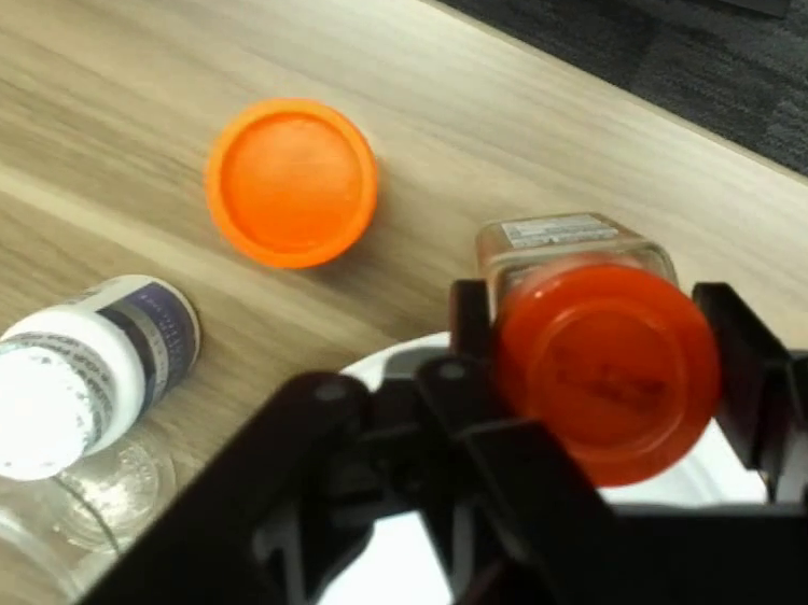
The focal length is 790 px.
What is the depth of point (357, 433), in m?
0.113
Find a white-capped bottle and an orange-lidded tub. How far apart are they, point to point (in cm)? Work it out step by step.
White-capped bottle: pixel (80, 378), depth ~ 21.8 cm
Orange-lidded tub: pixel (293, 182), depth ~ 24.0 cm
Offset across the image ~ 7.7 cm
Depth offset = 24.0 - 21.8 = 2.2 cm
Straight-line distance = sqrt(offset across the image**2 + depth offset**2) = sqrt(7.7**2 + 2.2**2) = 8.0 cm
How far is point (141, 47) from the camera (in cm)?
28.6
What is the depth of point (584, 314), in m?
0.144
